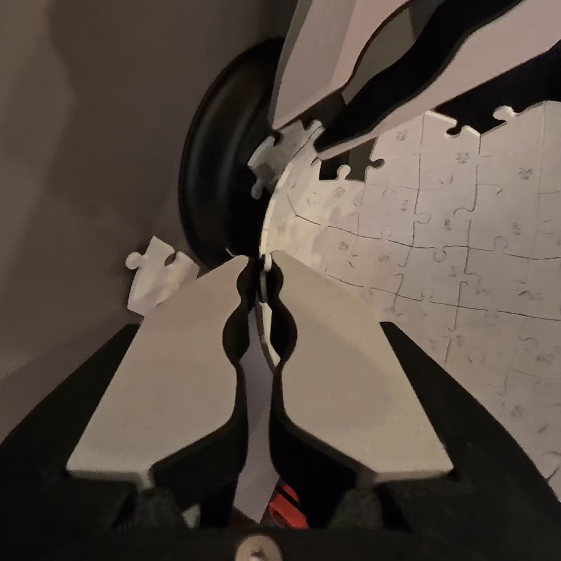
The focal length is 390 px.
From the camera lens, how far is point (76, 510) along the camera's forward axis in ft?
0.18

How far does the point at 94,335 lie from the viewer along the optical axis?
12.7 cm

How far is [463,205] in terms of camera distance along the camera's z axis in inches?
6.13

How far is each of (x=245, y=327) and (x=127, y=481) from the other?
1.99 inches

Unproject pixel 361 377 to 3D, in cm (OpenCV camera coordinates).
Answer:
(1.6, 2.0, 8.0)

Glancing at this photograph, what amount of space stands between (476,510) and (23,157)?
0.11 meters

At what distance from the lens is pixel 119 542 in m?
0.05

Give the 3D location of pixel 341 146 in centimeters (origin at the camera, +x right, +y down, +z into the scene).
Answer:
(1.9, -4.2, 12.5)

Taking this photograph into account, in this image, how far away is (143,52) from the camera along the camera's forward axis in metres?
0.10

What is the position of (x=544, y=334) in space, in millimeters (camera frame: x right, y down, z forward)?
(90, 19, 138)

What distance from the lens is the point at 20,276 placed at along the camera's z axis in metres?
0.10

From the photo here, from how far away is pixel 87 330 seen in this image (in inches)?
4.87

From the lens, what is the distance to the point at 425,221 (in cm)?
16.3

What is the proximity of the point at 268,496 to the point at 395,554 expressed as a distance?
12.94 inches

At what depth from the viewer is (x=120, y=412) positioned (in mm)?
71
